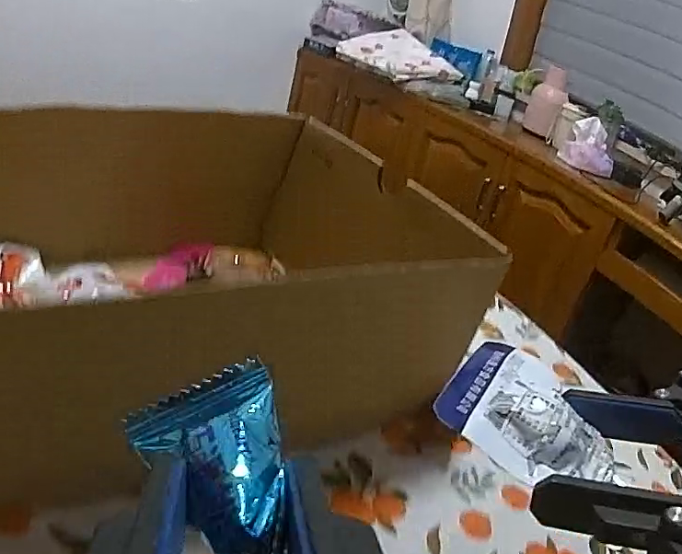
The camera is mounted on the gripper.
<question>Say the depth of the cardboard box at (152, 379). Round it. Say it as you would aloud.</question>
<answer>twenty-one centimetres</answer>
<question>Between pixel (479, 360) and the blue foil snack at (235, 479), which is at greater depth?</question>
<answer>pixel (479, 360)</answer>
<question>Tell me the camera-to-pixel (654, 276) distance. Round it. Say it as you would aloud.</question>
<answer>one hundred twenty-eight centimetres</answer>
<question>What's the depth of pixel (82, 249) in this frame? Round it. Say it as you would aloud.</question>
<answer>forty-one centimetres</answer>
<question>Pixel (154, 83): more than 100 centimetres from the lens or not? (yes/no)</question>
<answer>yes</answer>
